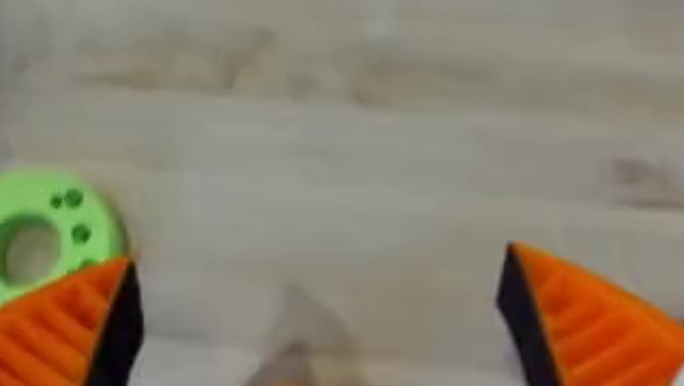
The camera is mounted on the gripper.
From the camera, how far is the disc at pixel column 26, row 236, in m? About 0.394m.
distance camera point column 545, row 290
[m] 0.162m, roughly.
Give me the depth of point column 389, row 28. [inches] Depth: 17.2in.
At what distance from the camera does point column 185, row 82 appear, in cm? Approximately 42.6cm.
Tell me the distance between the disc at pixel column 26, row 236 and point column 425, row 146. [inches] Just about 8.3in.
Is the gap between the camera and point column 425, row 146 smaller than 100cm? yes
